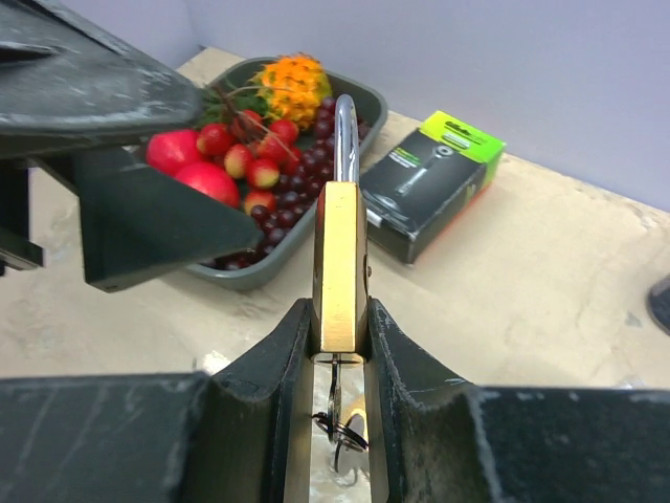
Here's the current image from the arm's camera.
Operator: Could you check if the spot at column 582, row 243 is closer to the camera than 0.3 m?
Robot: no
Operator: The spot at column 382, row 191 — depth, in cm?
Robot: about 44.0 cm
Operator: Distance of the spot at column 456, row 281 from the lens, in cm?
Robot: about 46.6 cm
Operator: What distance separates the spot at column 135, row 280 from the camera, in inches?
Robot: about 7.3 in
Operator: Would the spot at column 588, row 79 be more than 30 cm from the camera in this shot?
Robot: yes
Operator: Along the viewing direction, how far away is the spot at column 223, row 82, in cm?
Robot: about 57.9 cm
